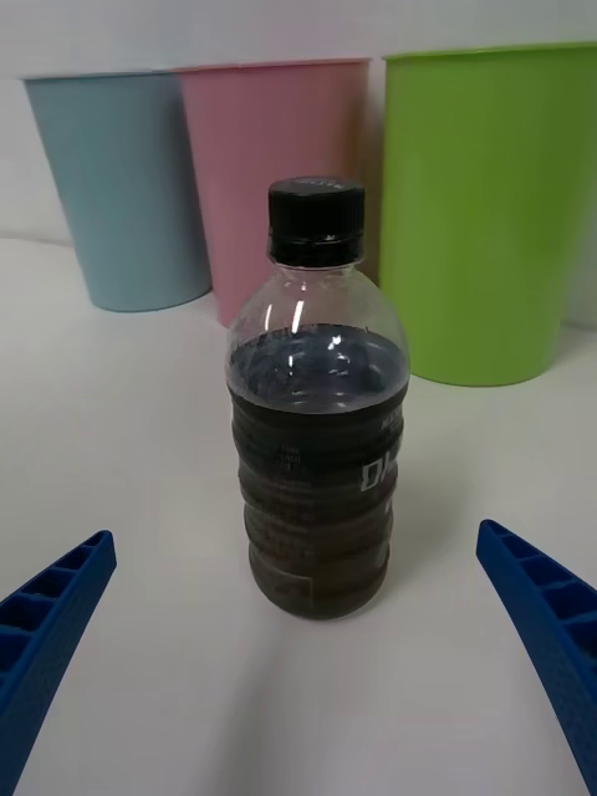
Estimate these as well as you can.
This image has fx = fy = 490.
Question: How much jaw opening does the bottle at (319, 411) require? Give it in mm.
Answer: Somewhere near 63mm.

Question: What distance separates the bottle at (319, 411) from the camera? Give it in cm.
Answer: Somewhere near 16.0cm.

